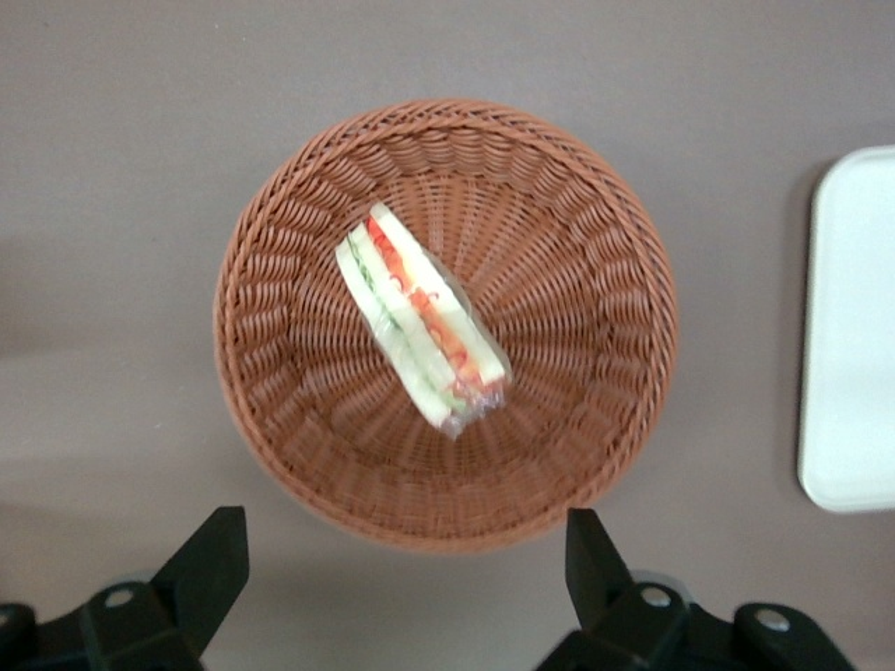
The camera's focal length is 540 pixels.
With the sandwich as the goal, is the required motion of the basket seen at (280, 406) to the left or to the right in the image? Right.
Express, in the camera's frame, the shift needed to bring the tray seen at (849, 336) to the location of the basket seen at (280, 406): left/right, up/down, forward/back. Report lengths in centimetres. 41.1cm left, then 4.9cm down, then 2.0cm back.
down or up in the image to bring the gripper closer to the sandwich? Up.
